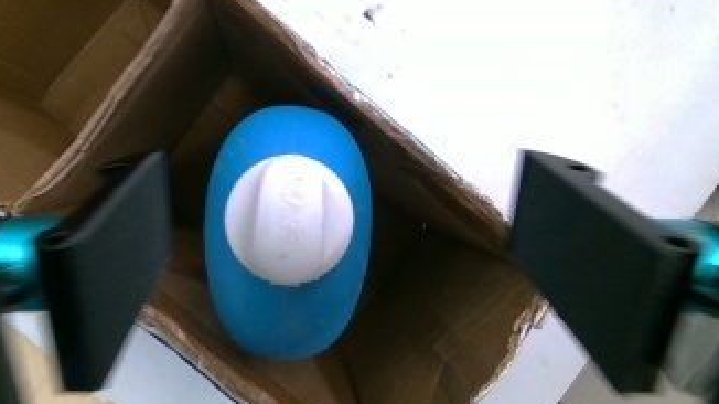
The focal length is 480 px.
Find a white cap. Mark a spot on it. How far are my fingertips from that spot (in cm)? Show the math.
Where the fingertips would meet: pixel (338, 201), depth ≈ 11.4 cm
White cap: pixel (290, 204), depth ≈ 11.3 cm
Forward = object depth - fingertip depth = 11.3 - 11.4 = -0.1 cm
Right of the fingertips ≈ -1.2 cm
Down from the fingertips ≈ 0.1 cm
Distance = √(forward² + right² + down²) = √((-0.1)² + (-1.2)² + 0.1²) = 1.2 cm
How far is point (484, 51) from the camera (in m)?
0.32
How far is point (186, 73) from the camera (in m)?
0.20
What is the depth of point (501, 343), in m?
0.16
